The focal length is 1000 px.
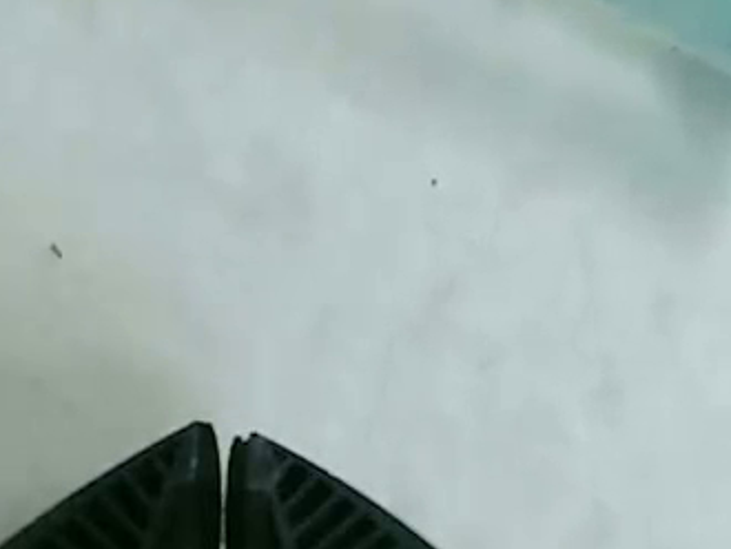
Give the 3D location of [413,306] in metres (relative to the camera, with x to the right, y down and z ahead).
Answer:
(0.008, 0.006, 0.178)

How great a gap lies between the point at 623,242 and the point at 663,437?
0.036 metres

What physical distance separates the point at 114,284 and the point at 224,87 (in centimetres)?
4.0

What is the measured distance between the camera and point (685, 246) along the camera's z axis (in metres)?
0.195

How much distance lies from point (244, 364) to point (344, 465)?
0.024 m

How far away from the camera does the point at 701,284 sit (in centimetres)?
19.5

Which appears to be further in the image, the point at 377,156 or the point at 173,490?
the point at 377,156

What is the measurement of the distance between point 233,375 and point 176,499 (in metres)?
0.049

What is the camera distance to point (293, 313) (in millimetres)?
171

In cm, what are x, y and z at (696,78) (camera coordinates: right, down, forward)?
(6.2, -3.7, 20.1)

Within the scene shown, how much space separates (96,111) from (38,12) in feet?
0.064

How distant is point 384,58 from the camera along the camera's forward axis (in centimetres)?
18.3

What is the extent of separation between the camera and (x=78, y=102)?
0.549 ft

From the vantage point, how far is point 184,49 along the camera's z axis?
17.4 centimetres

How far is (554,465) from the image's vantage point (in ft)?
0.592

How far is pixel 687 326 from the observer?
0.193 metres

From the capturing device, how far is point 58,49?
0.168m

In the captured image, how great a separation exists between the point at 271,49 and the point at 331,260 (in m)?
0.039

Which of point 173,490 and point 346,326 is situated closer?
point 173,490

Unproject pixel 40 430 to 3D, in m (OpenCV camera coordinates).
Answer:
(-0.052, 0.025, 0.156)
